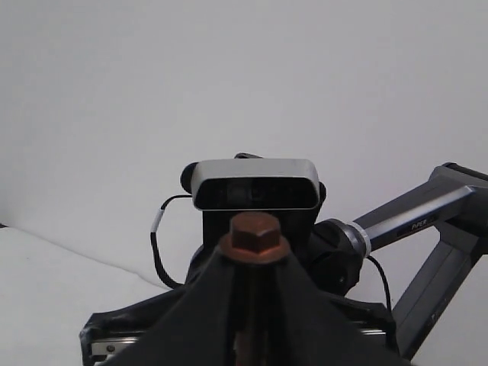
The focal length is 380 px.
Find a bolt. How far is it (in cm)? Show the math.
Location: (255, 230)
Edges: (230, 232), (280, 232)
Apparent size = 280 - 230 = 50 px
True size ≈ 1.4 cm
Distance from the camera = focal length * true size / apparent size = 380 * 1.4 / 50 = 10.6 cm
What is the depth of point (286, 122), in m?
0.676
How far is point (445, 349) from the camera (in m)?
0.728
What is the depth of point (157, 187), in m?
0.735
